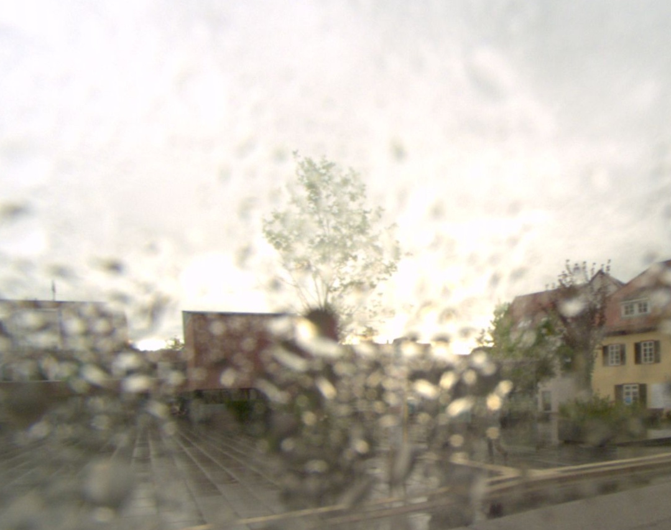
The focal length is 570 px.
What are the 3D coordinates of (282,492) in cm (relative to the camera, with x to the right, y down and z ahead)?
(-107, 445, 1078)

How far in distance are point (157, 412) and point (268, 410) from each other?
54.8ft

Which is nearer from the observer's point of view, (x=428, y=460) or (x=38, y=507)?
(x=38, y=507)

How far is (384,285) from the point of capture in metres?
14.2

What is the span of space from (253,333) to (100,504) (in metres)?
43.6

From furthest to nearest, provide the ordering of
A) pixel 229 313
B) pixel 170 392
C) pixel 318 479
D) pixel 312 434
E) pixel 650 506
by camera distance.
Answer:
pixel 170 392 > pixel 229 313 > pixel 312 434 > pixel 318 479 > pixel 650 506

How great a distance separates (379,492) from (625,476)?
6374mm

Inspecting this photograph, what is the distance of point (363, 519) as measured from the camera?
27.2 feet

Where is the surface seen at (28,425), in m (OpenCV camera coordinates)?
(-23.69, 12.72, 46.33)

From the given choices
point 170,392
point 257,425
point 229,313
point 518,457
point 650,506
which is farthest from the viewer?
point 170,392

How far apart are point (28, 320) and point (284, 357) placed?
3080 centimetres

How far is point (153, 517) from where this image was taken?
8.81 metres

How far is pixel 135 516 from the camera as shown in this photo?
29.3 ft

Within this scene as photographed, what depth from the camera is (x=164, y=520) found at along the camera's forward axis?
857 cm

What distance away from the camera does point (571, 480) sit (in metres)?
11.6

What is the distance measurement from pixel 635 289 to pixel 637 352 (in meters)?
6.89

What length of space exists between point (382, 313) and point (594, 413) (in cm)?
845

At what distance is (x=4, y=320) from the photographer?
73702mm

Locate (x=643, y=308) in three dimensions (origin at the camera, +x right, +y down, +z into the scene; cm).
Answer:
(2241, 277, 3912)

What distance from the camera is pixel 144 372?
194ft

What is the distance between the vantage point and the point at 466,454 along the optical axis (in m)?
15.6

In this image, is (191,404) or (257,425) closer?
(257,425)

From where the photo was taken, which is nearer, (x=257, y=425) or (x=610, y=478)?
(x=610, y=478)
